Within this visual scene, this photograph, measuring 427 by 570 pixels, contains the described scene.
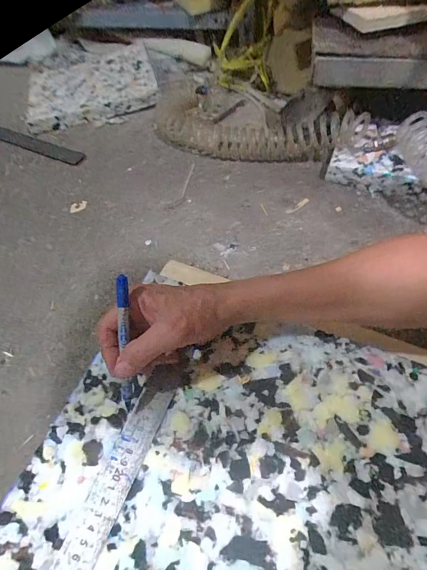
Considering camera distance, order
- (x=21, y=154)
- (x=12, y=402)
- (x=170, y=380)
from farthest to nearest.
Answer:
(x=21, y=154), (x=12, y=402), (x=170, y=380)

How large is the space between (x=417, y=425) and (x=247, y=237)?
0.348 meters

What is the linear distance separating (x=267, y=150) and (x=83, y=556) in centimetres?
65.3

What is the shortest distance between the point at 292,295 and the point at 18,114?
2.535 ft

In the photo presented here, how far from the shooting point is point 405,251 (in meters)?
0.286

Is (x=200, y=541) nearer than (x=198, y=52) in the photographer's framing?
Yes

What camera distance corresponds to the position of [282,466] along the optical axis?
0.290 metres

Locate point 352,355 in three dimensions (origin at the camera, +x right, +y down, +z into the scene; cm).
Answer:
(13.7, 7.0, 34.0)

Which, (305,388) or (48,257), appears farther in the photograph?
(48,257)

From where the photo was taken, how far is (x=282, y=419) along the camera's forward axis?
1.021ft

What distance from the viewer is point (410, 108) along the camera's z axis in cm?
56.7

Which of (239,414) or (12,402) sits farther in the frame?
(12,402)

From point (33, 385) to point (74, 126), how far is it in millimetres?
568

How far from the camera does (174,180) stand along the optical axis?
64.4 centimetres

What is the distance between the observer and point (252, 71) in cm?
78.8

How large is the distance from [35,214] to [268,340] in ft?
1.606

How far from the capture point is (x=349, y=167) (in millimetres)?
589

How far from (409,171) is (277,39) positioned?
0.473 metres

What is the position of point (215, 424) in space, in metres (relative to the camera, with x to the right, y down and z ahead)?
(0.002, 0.127, 0.313)

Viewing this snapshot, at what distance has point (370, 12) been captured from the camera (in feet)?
1.614

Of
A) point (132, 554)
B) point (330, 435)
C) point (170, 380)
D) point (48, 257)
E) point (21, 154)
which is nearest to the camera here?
point (132, 554)

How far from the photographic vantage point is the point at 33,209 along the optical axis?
620mm

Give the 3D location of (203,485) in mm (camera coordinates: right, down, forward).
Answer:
(-8, 168, 287)
